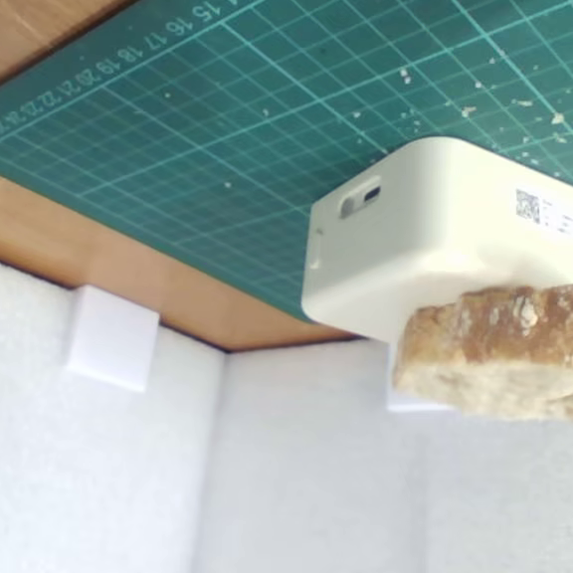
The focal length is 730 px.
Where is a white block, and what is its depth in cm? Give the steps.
Pixel: (113, 327)
Edge pixels: (102, 380), (119, 297)
Size in pixels = sqrt((119 - 102)^2 + (380 - 297)^2) = 85 px
Actual size ≈ 6.7 cm
Depth = focal length * actual size / size in pixels = 730 * 6.7 / 85 = 57.5 cm
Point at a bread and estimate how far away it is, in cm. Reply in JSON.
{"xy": [515, 352], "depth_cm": 28.1}
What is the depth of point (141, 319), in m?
0.611
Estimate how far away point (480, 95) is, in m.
0.289
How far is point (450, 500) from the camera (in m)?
0.486
